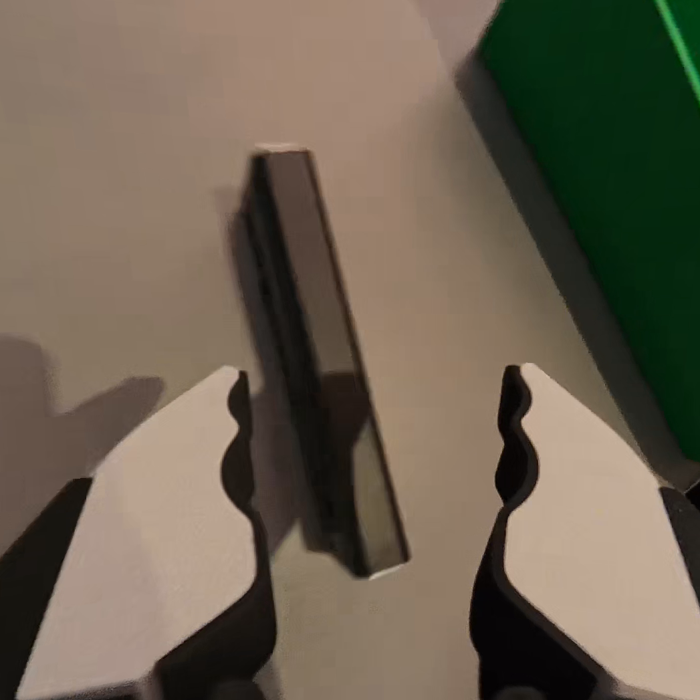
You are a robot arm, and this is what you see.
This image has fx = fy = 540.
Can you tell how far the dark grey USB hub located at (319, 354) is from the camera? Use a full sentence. The dark grey USB hub located at (319, 354) is at a depth of 20.5 cm.
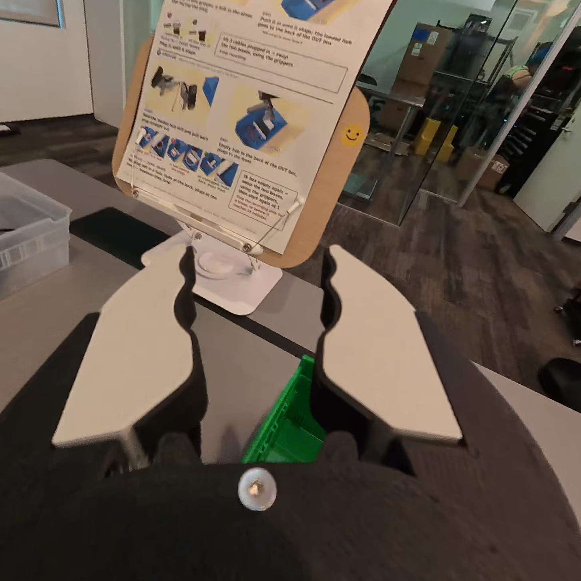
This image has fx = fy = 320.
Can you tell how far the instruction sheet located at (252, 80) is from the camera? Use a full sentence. The instruction sheet located at (252, 80) is at a depth of 37.7 cm.
